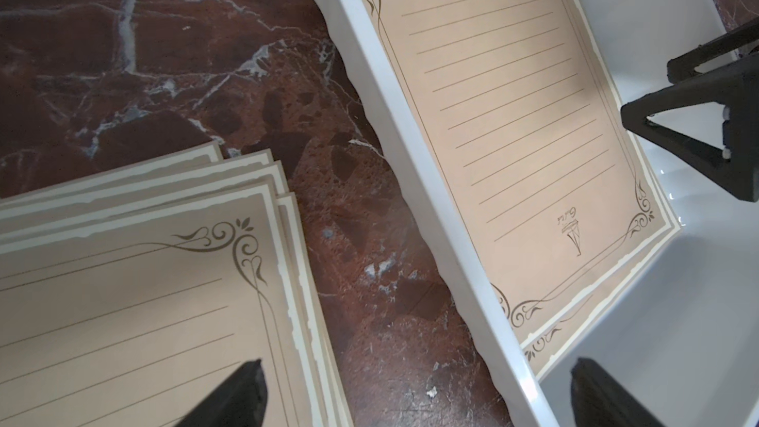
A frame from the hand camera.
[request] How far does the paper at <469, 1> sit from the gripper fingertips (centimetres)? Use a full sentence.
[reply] The separation between the fingertips and the paper at <469, 1> measures 22.1cm.
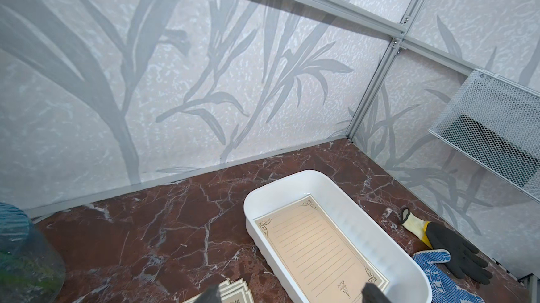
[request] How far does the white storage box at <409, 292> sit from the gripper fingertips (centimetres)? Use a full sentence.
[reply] The separation between the fingertips and the white storage box at <409, 292> measures 42.5cm.
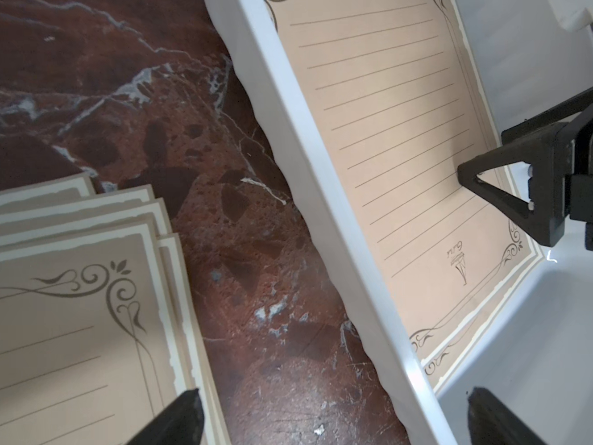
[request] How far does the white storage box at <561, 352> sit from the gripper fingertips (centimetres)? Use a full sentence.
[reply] The separation between the fingertips and the white storage box at <561, 352> measures 23.3cm.
